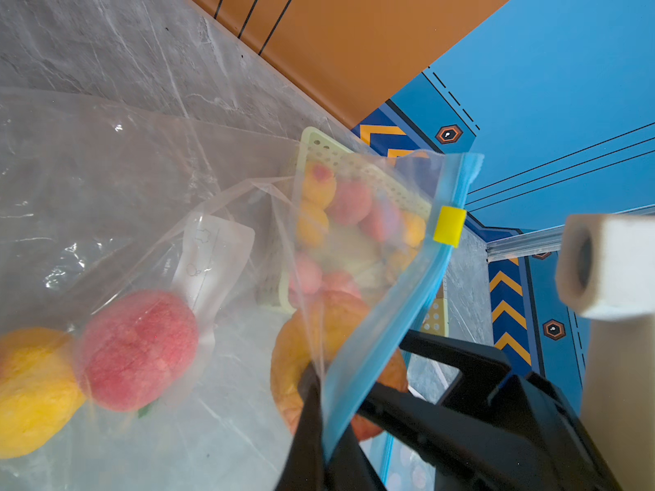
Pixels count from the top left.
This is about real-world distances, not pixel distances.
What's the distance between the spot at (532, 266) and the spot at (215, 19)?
88.9cm
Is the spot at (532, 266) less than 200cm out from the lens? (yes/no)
Yes
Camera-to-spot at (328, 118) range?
48.0cm
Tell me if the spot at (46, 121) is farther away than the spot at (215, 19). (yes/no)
No
